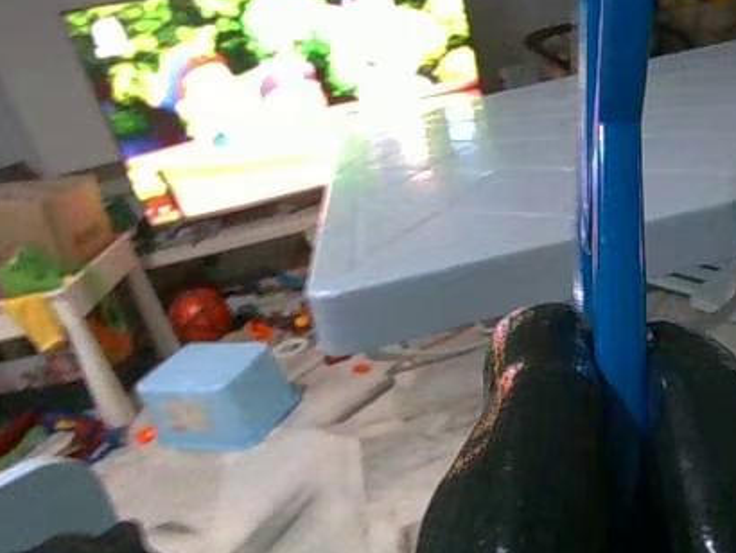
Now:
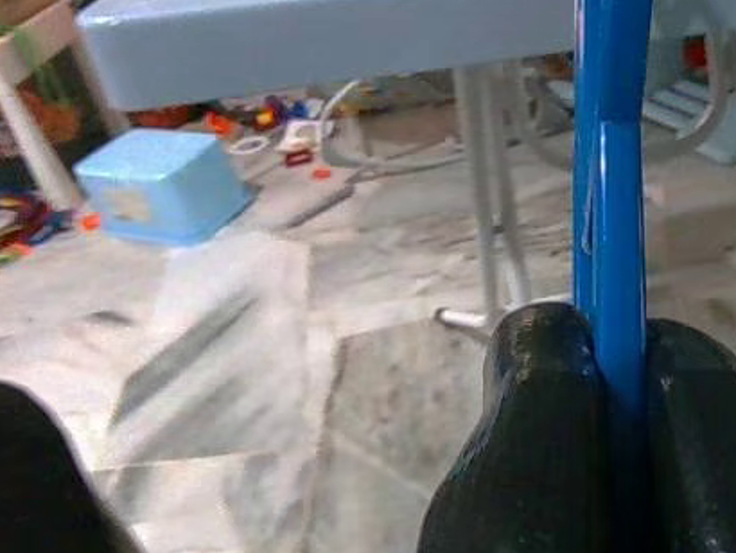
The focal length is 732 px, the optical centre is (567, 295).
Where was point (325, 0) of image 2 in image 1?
[480, 252]
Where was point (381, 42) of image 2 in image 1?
[522, 278]
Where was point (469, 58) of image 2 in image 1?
hidden
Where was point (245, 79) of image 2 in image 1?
[418, 317]
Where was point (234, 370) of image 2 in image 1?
out of view
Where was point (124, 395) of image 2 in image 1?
out of view
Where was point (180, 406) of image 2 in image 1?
out of view
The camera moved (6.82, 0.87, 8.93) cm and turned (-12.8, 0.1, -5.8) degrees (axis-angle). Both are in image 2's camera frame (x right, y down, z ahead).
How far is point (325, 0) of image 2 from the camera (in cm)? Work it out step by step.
Match in image 1: (480, 252)
Lens distortion: small
Without the rotation = (480, 252) rotated by (12.8, -0.1, 5.8) degrees = (489, 74)
Disparity in x = 489 - 325 = 164 px
Pixels from centre = 489 - 567 = -78 px
Depth = (focal length * move right - pixels from centre * move ahead) / disparity = (732 * 6.82 - (-78) * 8.93) / 164 = (4992.24 - (-696.54)) / 164 = 5688.78 / 164 = 34.7 cm
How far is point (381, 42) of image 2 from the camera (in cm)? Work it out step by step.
Match in image 1: (522, 278)
Lens distortion: small
Without the rotation = (522, 278) rotated by (12.8, -0.1, 5.8) degrees = (530, 106)
Disparity in x = 530 - 381 = 149 px
Pixels from centre = 530 - 567 = -37 px
Depth = (focal length * move right - pixels from centre * move ahead) / disparity = (732 * 6.82 - (-37) * 8.93) / 149 = (4992.24 - (-330.41)) / 149 = 5322.65 / 149 = 35.7 cm
